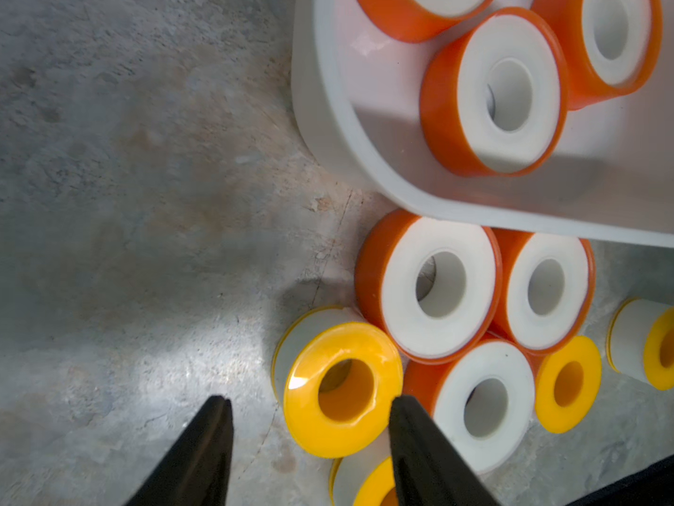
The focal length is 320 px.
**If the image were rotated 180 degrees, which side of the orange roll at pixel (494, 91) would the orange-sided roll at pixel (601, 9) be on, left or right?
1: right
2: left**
2

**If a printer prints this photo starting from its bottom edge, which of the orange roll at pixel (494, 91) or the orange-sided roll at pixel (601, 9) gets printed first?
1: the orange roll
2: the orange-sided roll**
1

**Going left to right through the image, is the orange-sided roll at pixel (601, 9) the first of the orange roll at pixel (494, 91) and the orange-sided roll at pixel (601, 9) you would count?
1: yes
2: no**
2

